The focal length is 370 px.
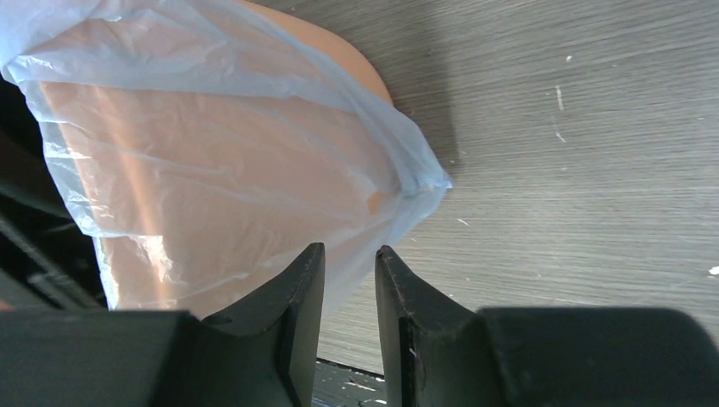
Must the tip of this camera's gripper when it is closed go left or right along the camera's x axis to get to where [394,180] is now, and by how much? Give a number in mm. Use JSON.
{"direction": "right", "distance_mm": 29}

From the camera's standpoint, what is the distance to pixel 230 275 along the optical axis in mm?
129

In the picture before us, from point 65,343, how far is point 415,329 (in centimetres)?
4.9

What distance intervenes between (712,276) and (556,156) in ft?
0.39

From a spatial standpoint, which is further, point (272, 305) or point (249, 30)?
point (249, 30)

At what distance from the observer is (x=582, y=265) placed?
267 mm

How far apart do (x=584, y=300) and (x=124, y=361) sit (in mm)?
313

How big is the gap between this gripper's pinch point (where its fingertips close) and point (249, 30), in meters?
0.10

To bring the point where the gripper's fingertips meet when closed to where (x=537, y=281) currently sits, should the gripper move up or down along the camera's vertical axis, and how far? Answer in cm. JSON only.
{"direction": "down", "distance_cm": 3.9}

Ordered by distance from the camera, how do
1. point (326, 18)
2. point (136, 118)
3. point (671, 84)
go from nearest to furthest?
point (136, 118), point (671, 84), point (326, 18)

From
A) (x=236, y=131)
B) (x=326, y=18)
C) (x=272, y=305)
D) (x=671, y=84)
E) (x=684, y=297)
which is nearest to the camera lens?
(x=272, y=305)

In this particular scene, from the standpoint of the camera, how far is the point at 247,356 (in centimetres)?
4.8

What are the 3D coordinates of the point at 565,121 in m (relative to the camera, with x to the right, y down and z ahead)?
(0.142, -0.059, 0.247)

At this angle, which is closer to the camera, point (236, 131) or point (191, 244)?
point (191, 244)

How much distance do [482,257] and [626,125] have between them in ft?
0.45

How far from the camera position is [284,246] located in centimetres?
15.2

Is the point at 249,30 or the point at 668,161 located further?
the point at 668,161

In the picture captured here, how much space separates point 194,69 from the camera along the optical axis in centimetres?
12.8

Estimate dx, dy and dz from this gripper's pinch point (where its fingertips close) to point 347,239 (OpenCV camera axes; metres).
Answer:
(-0.001, -0.002, 0.044)

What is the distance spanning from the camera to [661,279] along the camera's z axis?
244 millimetres

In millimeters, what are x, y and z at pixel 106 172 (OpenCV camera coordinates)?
(-69, -10, 100)

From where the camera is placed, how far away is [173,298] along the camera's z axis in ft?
0.36

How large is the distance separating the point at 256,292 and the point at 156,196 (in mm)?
44

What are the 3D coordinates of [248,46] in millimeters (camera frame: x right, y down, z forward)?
(-43, -66, 149)

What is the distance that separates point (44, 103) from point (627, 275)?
32.3 centimetres

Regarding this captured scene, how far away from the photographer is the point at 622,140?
234mm

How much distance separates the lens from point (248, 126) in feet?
0.48
